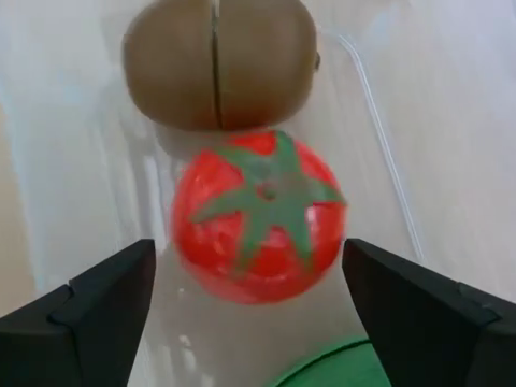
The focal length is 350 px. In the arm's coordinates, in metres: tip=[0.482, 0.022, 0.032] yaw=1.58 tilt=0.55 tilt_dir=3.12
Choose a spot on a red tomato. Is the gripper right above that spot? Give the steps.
Red tomato: pixel (256, 215)
Spot straight below the gripper: (253, 257)
Error right in the image ≈ -0.001 m
Error up in the image ≈ 0.011 m
Image right, in the arm's axes = (cos(yaw), sin(yaw)) = (cos(1.58), sin(1.58)) = (-0.009, 1.000)
Image up, in the arm's axes = (-sin(yaw), cos(yaw)) = (-1.000, -0.009)
Move = error right × image right + error up × image up = -0.001 × (-0.009, 1.000) + 0.011 × (-1.000, -0.009) = (-0.011, -0.001) m
New position = tip + move = (0.482, 0.022) + (-0.011, -0.001) = (0.471, 0.021) m
Distance to move = √((-0.011)² + (-0.001)²) = 0.011 m
Lined up (within 0.02 m)? 0.011 < 0.02, so yes
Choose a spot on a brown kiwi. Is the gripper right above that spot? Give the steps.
Brown kiwi: pixel (220, 59)
Spot straight below the gripper: (253, 257)
Error right in the image ≈ -0.010 m
Error up in the image ≈ 0.057 m
Image right, in the arm's axes = (cos(yaw), sin(yaw)) = (cos(1.58), sin(1.58)) = (-0.009, 1.000)
Image up, in the arm's axes = (-sin(yaw), cos(yaw)) = (-1.000, -0.009)
Move = error right × image right + error up × image up = -0.010 × (-0.009, 1.000) + 0.057 × (-1.000, -0.009) = (-0.057, -0.011) m
New position = tip + move = (0.482, 0.022) + (-0.057, -0.011) = (0.425, 0.011) m
Distance to move = √((-0.057)² + (-0.011)²) = 0.058 m
Lined up (within 0.02 m)? 0.058 ≥ 0.02, so no
